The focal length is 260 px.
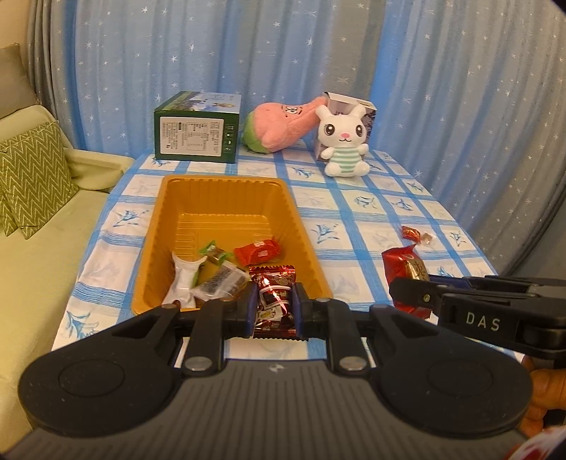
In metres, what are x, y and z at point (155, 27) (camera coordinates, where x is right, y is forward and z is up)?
(-0.460, 0.723, 0.754)

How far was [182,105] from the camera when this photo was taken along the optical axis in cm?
56.4

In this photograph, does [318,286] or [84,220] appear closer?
[318,286]

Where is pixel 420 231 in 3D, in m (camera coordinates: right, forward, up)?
(0.322, 0.528, -0.017)

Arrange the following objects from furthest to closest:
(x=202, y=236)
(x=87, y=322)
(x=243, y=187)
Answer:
1. (x=243, y=187)
2. (x=202, y=236)
3. (x=87, y=322)

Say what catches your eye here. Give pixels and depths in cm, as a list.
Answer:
- pink plush (283, 127): 64.9 cm
- checked tablecloth (354, 219): 52.2 cm
- orange tray (226, 198): 45.9 cm
- dark red candy (273, 301): 14.6 cm
- white bunny (345, 142): 60.7 cm
- green box (196, 129): 56.7 cm

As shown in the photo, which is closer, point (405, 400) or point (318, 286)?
point (405, 400)

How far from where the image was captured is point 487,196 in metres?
0.93

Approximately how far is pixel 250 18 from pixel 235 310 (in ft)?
3.13

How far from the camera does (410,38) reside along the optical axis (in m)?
0.66

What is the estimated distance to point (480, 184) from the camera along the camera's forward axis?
2.999 ft

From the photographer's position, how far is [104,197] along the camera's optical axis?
980mm

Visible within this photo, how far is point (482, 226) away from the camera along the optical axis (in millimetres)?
1065

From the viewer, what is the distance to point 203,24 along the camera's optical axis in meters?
0.69

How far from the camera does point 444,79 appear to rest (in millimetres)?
697

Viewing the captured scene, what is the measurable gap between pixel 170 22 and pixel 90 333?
1.00 meters

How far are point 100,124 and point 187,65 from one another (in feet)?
1.87

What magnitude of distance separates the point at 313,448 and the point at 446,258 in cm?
55.9
